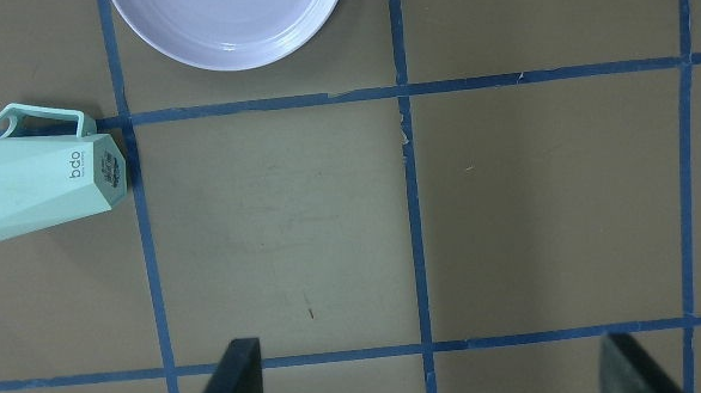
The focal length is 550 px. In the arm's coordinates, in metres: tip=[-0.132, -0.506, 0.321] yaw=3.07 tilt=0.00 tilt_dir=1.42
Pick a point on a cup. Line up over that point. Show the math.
Cup: pixel (58, 178)
Going straight down, the gripper lands at: (400, 172)
Error right in the image: about -0.265 m
Error up in the image: about 0.010 m
Image right, in the arm's axes = (cos(yaw), sin(yaw)) = (cos(3.07), sin(3.07)) = (-0.997, 0.072)
Image up, in the arm's axes = (-sin(yaw), cos(yaw)) = (-0.072, -0.997)
Move = error right * image right + error up * image up = -0.265 * (-0.997, 0.072) + 0.010 * (-0.072, -0.997) = (0.263, -0.029) m
New position = tip + move = (-0.132, -0.506) + (0.263, -0.029) = (0.131, -0.535) m
Distance to move = sqrt(0.263^2 + (-0.029)^2) = 0.265 m
Lined up to begin with (within 0.02 m)? 0.265 >= 0.02, so no
